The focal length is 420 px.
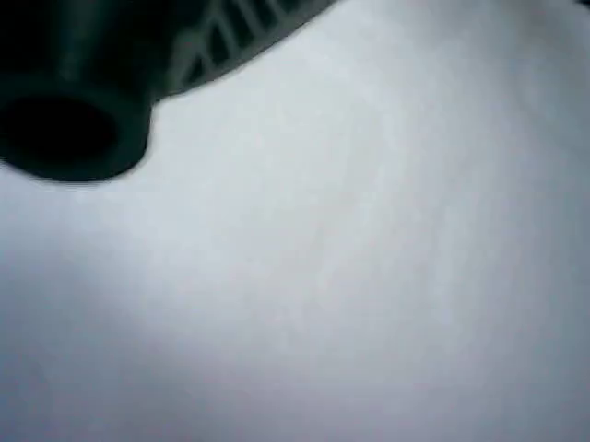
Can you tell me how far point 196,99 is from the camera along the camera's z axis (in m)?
0.156

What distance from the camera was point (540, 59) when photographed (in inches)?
5.54

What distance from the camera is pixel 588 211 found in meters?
0.166

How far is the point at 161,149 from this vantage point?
0.547ft

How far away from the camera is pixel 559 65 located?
0.462ft

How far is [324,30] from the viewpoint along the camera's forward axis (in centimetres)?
14.1

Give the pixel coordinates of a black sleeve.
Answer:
(74, 129)

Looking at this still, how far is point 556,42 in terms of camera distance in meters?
0.138

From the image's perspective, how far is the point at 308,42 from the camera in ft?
0.471
